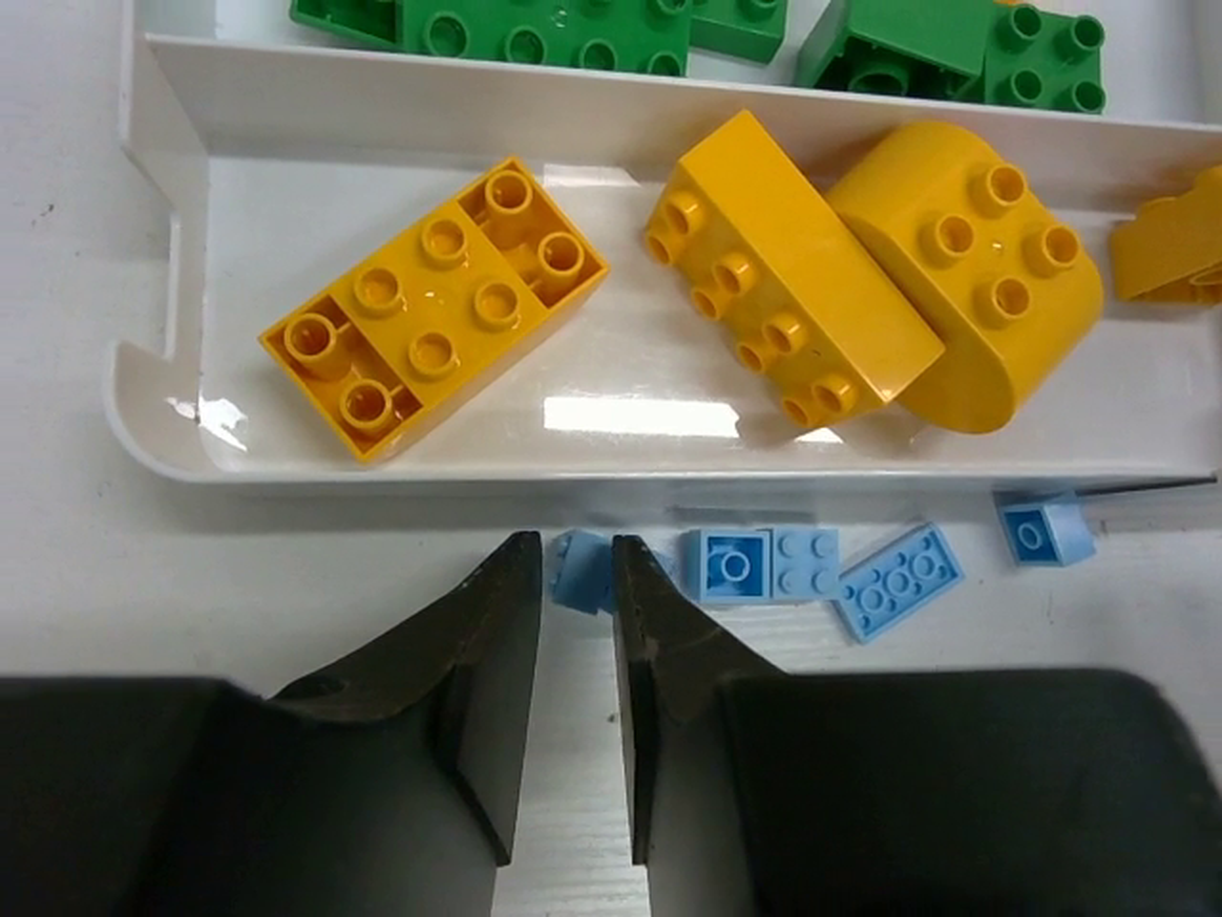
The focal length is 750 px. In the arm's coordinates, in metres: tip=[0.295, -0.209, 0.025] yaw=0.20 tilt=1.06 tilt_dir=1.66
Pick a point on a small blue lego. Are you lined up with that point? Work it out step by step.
Small blue lego: pixel (1051, 533)
Where the gripper would land if it went straight down: (581, 552)
Error right in the picture ≈ 0.110 m
Error up in the picture ≈ 0.004 m
Picture right, in the arm's axes = (cos(yaw), sin(yaw)) = (cos(0.20), sin(0.20)) = (0.980, 0.199)
Picture up, in the arm's axes = (-sin(yaw), cos(yaw)) = (-0.199, 0.980)
Move = error right × picture right + error up × picture up = 0.110 × (0.980, 0.199) + 0.004 × (-0.199, 0.980) = (0.107, 0.026) m
Goal = tip + move = (0.295, -0.209) + (0.107, 0.026) = (0.402, -0.183) m
Distance to move = √(0.107² + 0.026²) = 0.110 m
Lined up (within 0.02 m)? 0.110 ≥ 0.02, so no
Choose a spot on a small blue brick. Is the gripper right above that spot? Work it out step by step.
Small blue brick: pixel (888, 587)
Where the gripper would land if it went straight down: (581, 552)
Error right in the picture ≈ 0.074 m
Error up in the picture ≈ -0.008 m
Picture right, in the arm's axes = (cos(yaw), sin(yaw)) = (cos(0.20), sin(0.20)) = (0.980, 0.199)
Picture up, in the arm's axes = (-sin(yaw), cos(yaw)) = (-0.199, 0.980)
Move = error right × picture right + error up × picture up = 0.074 × (0.980, 0.199) + (-0.008) × (-0.199, 0.980) = (0.074, 0.007) m
Goal = tip + move = (0.295, -0.209) + (0.074, 0.007) = (0.369, -0.202) m
Distance to move = √(0.074² + 0.007²) = 0.074 m
Lined up (within 0.02 m)? 0.074 ≥ 0.02, so no
